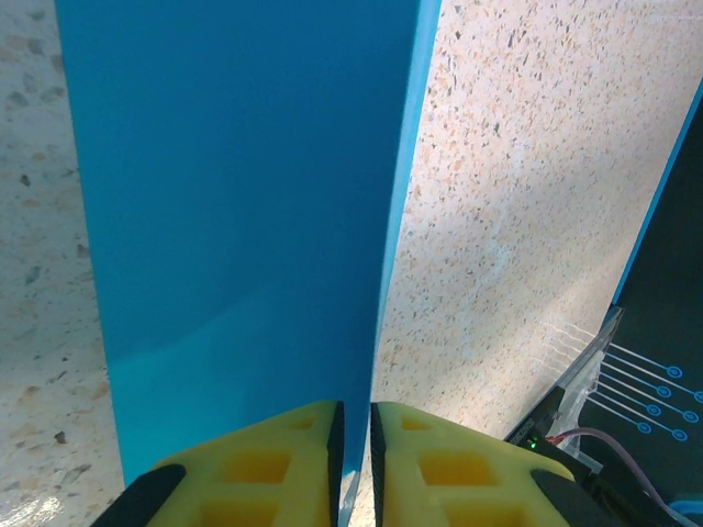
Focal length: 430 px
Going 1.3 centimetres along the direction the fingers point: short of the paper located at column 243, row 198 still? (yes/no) Yes.
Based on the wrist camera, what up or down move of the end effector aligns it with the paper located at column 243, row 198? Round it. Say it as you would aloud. Up by four centimetres.
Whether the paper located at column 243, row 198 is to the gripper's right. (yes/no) No.
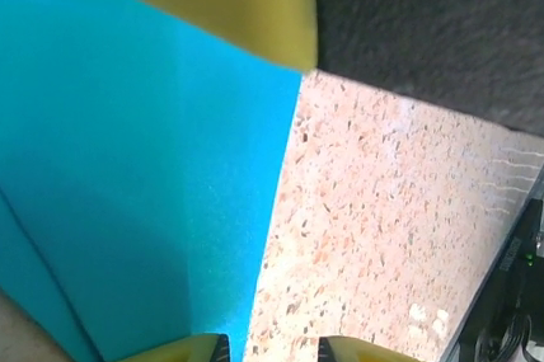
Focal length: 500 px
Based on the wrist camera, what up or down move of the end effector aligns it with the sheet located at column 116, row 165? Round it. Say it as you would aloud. Up by four centimetres.
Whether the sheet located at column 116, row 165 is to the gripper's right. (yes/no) No.
